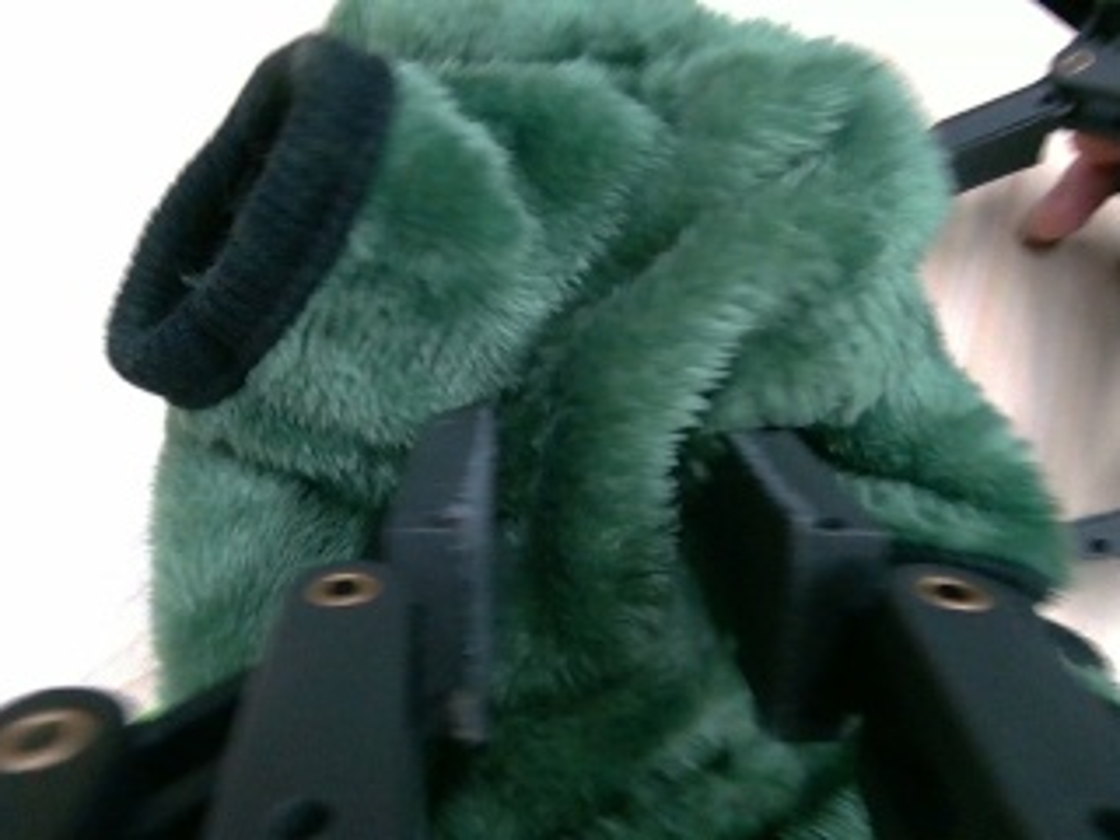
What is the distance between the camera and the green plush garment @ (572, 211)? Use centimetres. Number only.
10.4

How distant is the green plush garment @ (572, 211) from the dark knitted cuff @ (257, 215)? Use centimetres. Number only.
4.1

